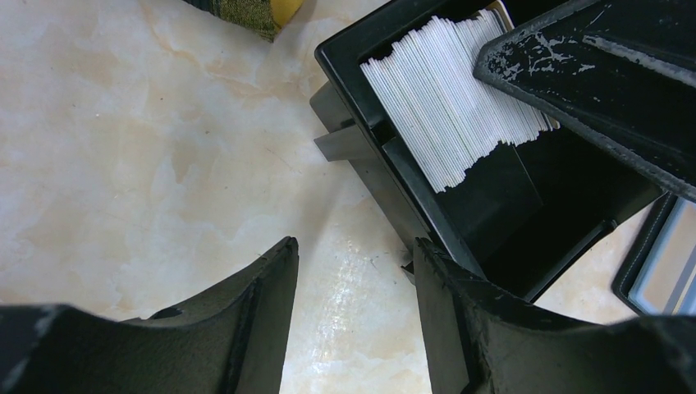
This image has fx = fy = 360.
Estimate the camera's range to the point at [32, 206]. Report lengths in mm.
Roughly 152 mm
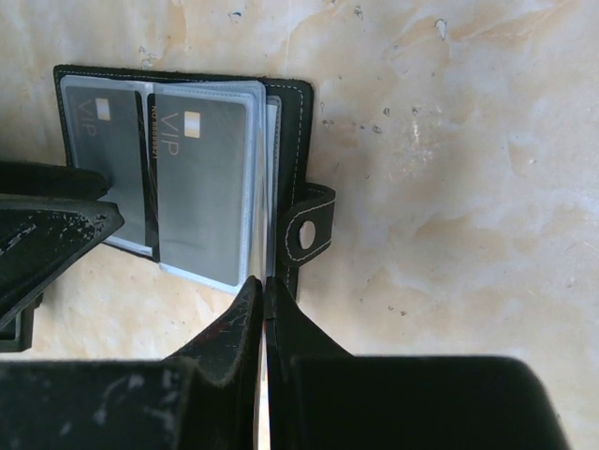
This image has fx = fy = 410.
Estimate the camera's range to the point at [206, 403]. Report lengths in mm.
Roughly 39 mm
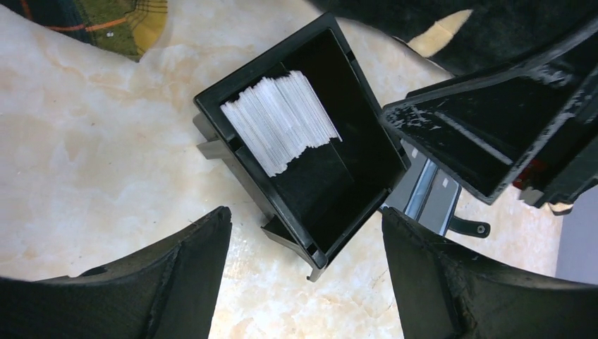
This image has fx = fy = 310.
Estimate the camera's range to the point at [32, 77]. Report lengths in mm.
Roughly 191 mm
